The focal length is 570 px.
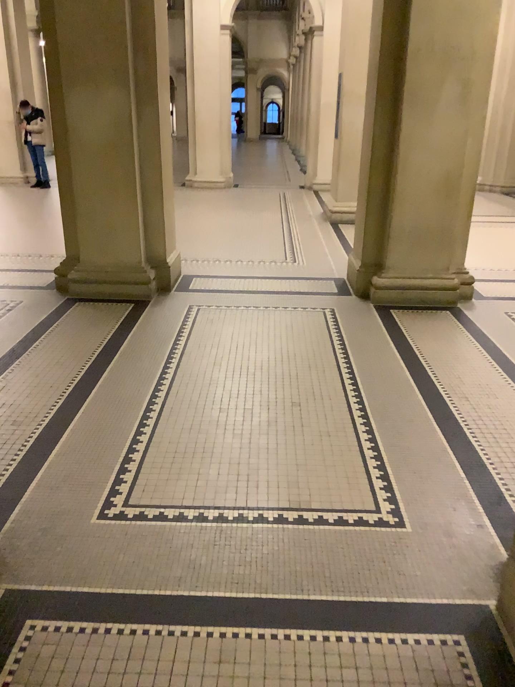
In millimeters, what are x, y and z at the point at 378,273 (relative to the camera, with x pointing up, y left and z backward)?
(538, -1054, -4926)

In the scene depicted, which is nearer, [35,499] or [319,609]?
[319,609]

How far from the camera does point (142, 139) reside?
187 inches

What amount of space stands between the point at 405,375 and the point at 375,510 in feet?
4.49

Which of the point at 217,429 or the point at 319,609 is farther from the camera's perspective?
the point at 217,429

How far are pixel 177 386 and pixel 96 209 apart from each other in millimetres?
2143

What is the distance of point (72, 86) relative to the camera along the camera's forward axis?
442 cm

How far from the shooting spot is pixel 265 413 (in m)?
3.06

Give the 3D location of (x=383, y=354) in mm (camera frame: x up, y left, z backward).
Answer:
(-123, -857, -3838)

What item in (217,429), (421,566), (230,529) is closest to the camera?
(421,566)

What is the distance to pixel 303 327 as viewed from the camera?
427 cm

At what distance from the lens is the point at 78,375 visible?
344 cm

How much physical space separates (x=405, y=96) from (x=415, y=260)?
51.4 inches

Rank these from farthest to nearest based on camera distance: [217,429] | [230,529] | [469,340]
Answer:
[469,340] > [217,429] > [230,529]

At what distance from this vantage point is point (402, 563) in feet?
6.66

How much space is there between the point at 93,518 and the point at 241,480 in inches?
24.9

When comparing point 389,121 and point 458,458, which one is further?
point 389,121

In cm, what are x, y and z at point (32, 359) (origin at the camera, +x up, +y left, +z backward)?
(-15, 144, -366)

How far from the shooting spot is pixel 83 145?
457cm

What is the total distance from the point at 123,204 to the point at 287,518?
3398 millimetres

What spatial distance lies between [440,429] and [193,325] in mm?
2060

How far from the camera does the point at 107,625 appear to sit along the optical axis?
1.76m

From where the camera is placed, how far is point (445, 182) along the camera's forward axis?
4609 mm
